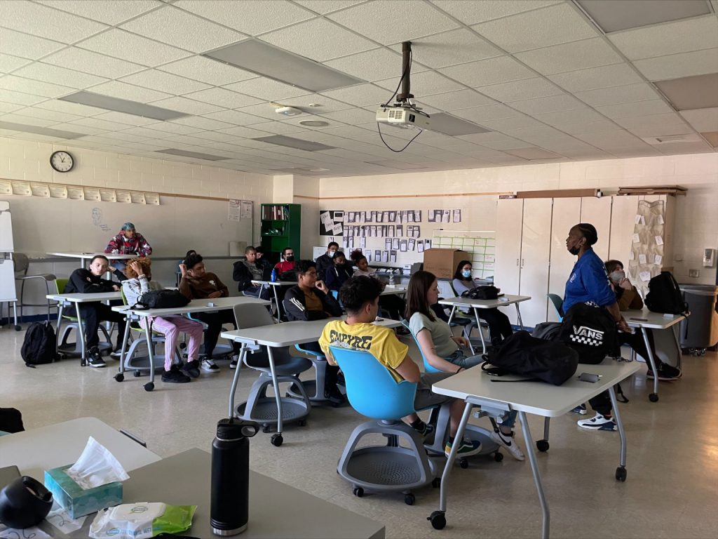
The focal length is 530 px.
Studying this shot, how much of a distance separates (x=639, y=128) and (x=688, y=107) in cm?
84

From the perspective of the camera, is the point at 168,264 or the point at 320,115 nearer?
the point at 320,115

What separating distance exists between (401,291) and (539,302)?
2448 millimetres

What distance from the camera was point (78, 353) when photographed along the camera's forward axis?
231 inches

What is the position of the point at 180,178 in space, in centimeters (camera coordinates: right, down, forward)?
(-324, -165, 969)

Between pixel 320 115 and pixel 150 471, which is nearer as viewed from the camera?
pixel 150 471

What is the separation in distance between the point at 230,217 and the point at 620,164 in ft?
23.0

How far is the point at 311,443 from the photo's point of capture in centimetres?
359

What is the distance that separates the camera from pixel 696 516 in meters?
2.72

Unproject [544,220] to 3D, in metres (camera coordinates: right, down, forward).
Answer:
(2.81, -0.74, 8.08)

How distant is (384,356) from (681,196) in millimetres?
6500

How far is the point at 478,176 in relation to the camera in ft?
30.1

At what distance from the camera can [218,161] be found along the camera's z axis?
369 inches

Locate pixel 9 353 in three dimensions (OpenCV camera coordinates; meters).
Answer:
(-3.93, 0.94, 6.00)

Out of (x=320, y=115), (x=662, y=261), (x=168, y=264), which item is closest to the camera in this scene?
(x=320, y=115)

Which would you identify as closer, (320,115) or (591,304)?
(591,304)

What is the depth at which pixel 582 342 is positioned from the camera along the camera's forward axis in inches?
125

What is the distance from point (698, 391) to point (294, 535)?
5124 mm

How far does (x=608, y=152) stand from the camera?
7.19m

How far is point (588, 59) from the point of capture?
3662 mm

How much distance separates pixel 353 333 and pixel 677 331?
15.4ft

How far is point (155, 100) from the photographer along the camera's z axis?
16.9 feet

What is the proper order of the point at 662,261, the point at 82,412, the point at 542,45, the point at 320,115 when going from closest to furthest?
the point at 542,45 → the point at 82,412 → the point at 320,115 → the point at 662,261
